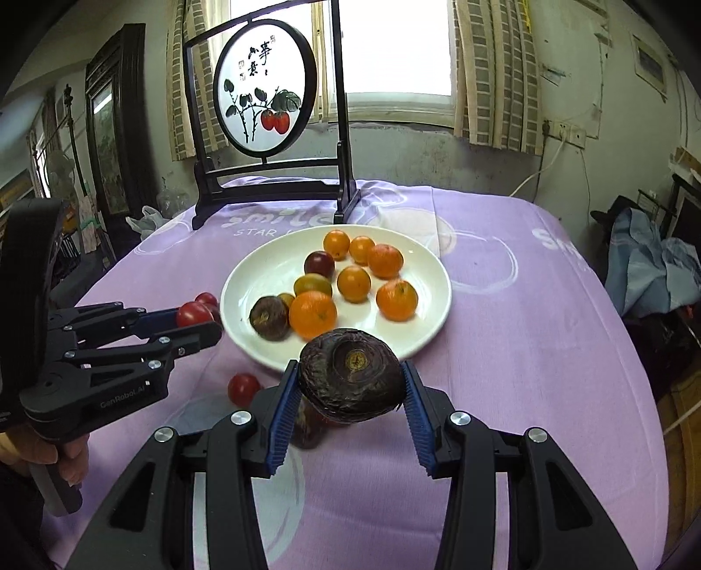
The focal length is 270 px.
If y counts upward from the bottom of the image, does min(y of the dark wrinkled fruit at (351, 376), y of the yellow-green fruit at (310, 282)) equal the y of the dark wrinkled fruit at (351, 376)?
Options: yes | no
yes

Is the list [the dark wrinkled fruit at (351, 376), the dark red tomato at (244, 386)] already sorted by image x from smallest to largest, with x growing rightward?
Options: no | yes
no

Would a camera move just long enough to touch the dark wrinkled fruit at (351, 376) be too short to touch the yellow-green fruit at (310, 282)?
Options: no | yes
yes

Is it correct to say that the yellow-green fruit at (310, 282) sits nearer to the camera than the dark wrinkled fruit at (351, 376)?
Options: no | yes
no

